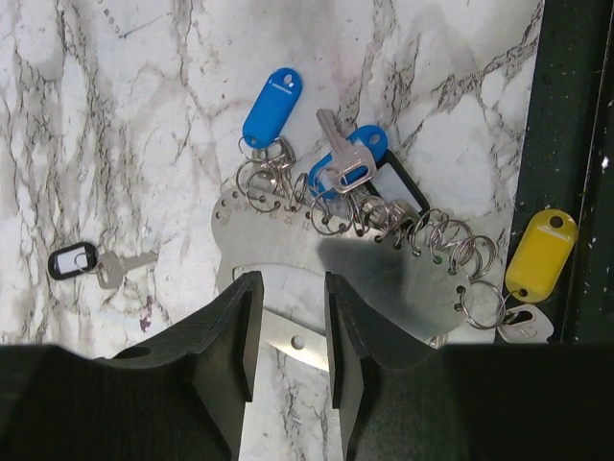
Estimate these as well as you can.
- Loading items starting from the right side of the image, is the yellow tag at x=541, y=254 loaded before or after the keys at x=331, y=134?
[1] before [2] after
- 1
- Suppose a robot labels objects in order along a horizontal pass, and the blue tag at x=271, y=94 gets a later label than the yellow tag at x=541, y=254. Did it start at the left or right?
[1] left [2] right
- 2
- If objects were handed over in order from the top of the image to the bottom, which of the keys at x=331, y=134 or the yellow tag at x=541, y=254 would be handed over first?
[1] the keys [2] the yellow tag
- 1
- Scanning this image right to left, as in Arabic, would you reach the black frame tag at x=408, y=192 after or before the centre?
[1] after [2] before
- 2
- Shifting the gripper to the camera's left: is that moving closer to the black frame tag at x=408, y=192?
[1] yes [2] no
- 2
